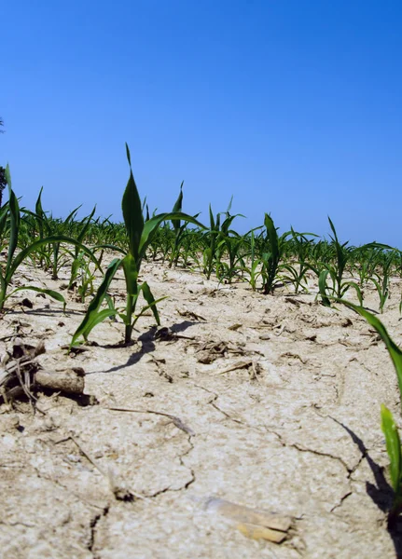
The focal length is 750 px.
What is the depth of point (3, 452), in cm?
64.4
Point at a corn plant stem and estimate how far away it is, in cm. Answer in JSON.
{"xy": [129, 319], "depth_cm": 87.0}
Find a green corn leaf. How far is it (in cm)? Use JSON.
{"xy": [132, 212], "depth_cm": 89.4}
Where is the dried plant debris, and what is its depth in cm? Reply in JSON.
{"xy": [251, 520], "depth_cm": 59.5}
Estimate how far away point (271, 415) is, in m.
0.724
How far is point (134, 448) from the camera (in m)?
0.662
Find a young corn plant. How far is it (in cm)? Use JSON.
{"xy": [128, 265], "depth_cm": 87.6}
